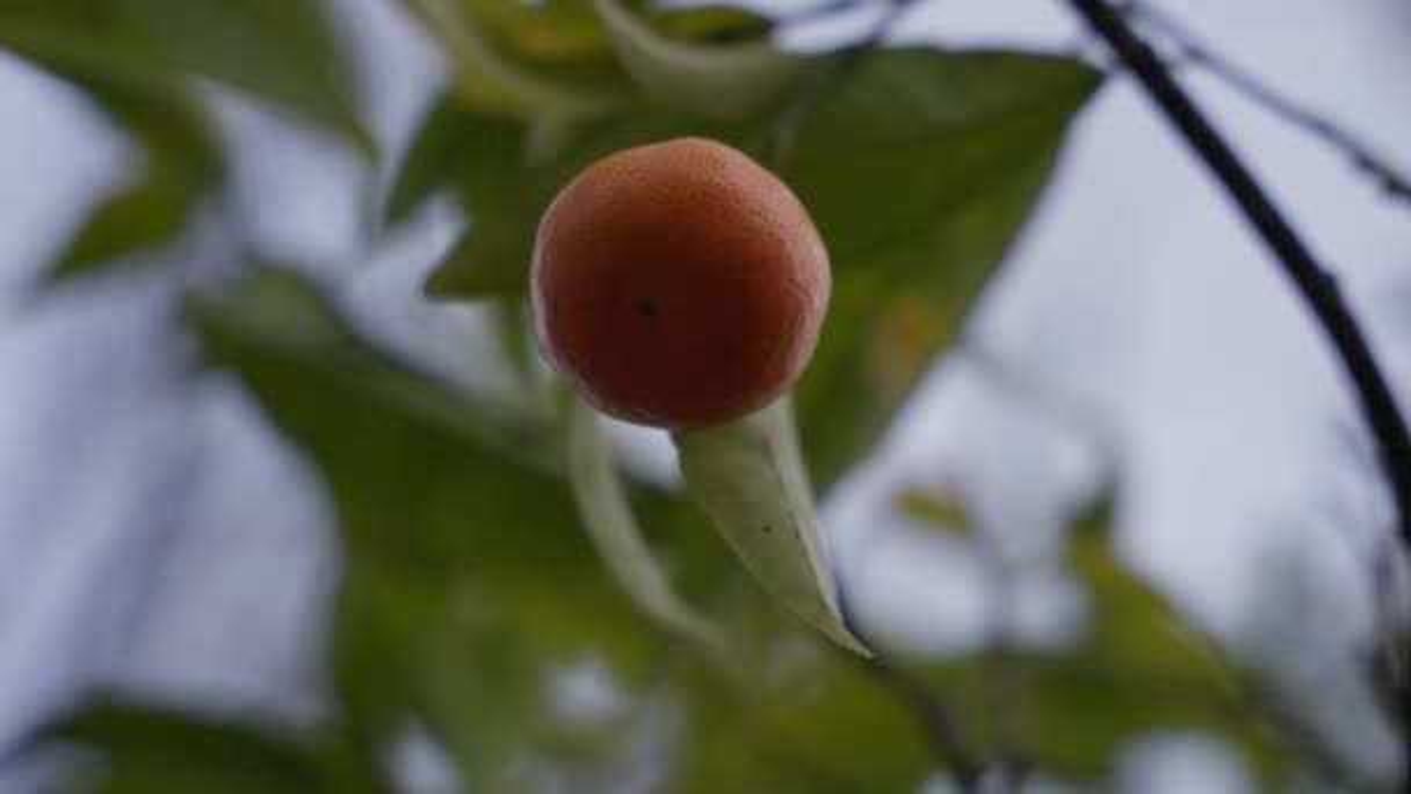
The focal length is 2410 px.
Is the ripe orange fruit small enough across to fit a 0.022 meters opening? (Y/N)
N

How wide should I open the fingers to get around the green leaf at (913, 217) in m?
around 0.040 meters

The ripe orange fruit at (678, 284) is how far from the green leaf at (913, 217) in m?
around 0.092 meters

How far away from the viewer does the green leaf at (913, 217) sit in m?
around 0.406 meters

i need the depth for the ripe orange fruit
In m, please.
around 0.323 meters

